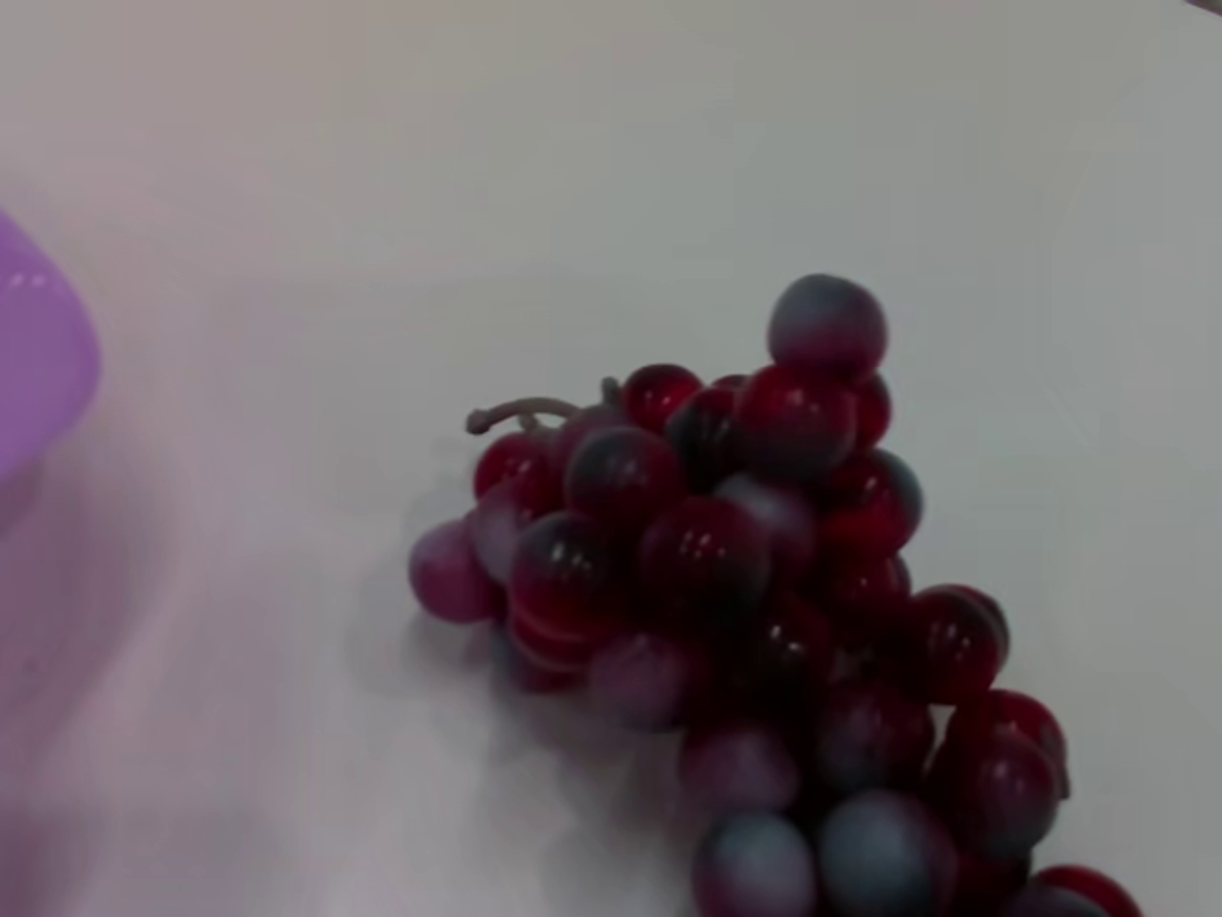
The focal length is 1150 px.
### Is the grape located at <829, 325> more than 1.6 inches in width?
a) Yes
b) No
b

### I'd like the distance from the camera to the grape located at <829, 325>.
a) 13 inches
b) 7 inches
b

